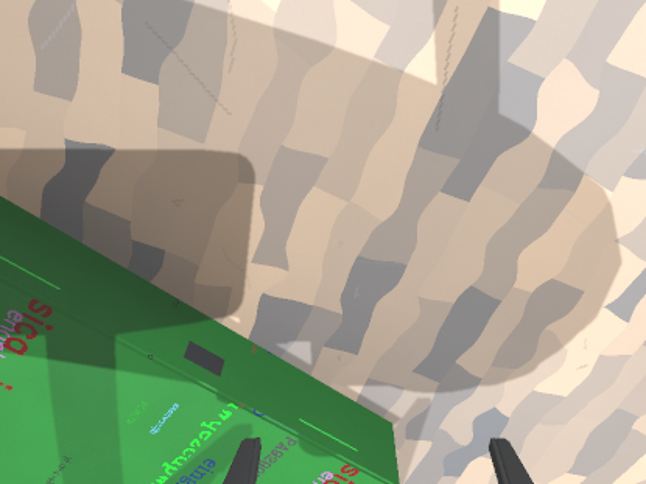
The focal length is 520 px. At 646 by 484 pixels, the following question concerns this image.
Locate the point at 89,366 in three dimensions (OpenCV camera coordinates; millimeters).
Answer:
(-64, 34, 146)

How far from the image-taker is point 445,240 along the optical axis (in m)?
0.155

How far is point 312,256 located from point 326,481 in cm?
7.4

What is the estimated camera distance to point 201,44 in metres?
0.130

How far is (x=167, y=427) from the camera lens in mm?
157

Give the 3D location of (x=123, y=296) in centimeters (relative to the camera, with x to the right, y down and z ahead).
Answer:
(-5.8, 1.6, 15.4)

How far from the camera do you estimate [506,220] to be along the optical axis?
15.1cm

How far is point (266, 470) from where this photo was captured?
166mm

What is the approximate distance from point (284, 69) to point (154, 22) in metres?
0.033

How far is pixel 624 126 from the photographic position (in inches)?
5.39

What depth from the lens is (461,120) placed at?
0.451 feet

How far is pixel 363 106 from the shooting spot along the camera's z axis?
0.136 m

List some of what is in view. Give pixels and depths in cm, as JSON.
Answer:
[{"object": "book", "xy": [64, 405], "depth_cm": 15.3}]
